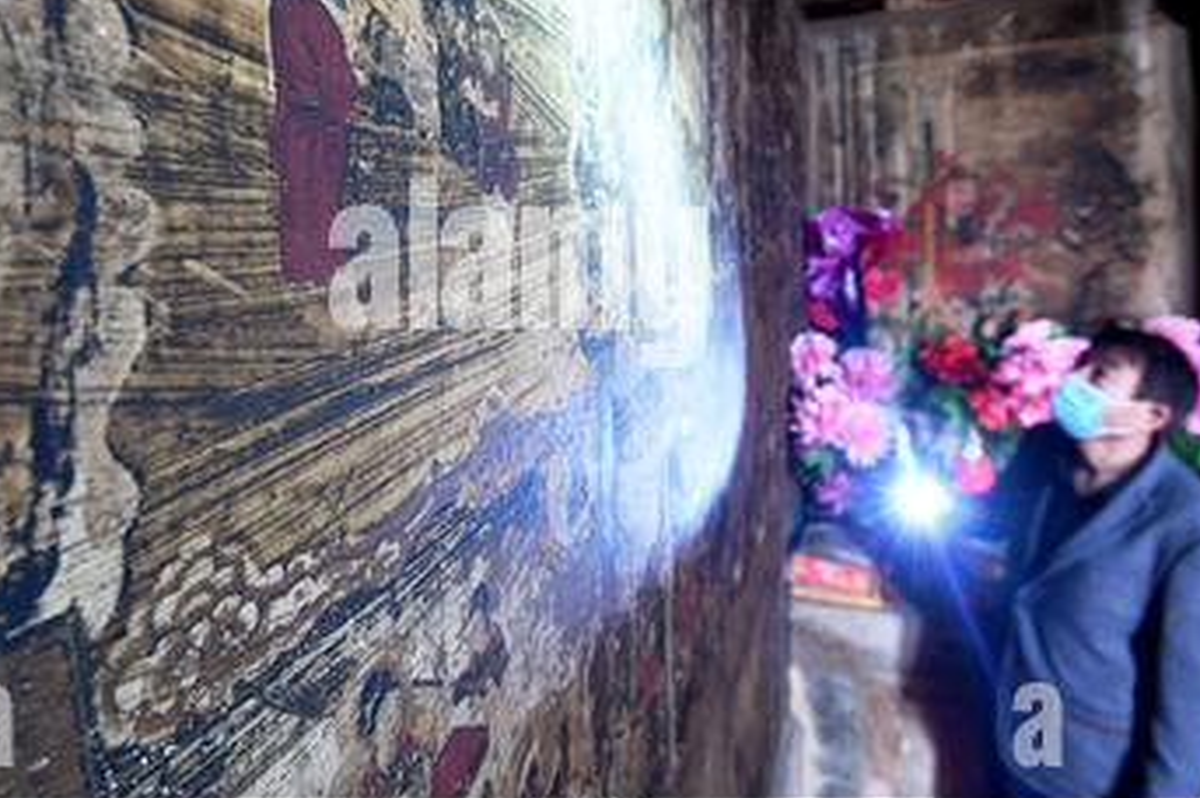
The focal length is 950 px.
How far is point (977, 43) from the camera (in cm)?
252.7
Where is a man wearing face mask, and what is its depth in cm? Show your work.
Location: (1117, 589)
Edge pixels: (1110, 796), (1124, 327)
Apparent size = √((1124 - 1110)² + (796 - 327)²) = 469 px
Physical size ≈ 73.2 cm
Depth = focal length · physical size / apparent size = 950 · 73.2 / 469 = 148.3 cm
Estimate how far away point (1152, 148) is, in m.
2.393
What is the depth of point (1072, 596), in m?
1.515
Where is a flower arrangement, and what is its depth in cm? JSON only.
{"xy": [942, 376], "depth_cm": 216.6}
